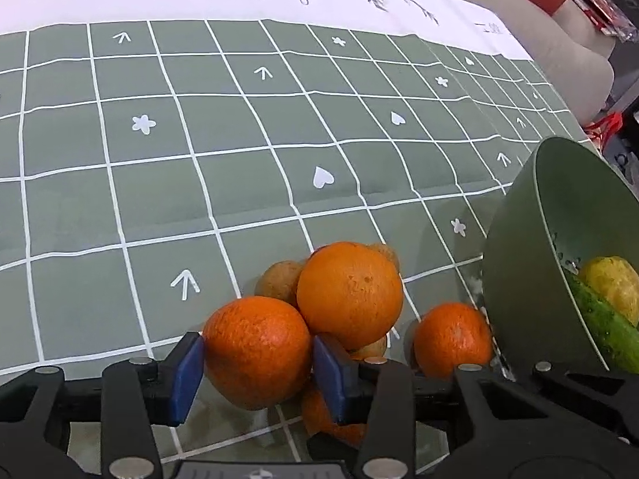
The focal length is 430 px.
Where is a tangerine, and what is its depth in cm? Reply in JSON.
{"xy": [259, 343], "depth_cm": 14.0}
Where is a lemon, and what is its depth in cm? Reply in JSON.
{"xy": [612, 278], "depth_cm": 22.4}
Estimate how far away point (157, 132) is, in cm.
23.8
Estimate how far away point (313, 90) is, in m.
0.298
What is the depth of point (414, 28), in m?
0.420
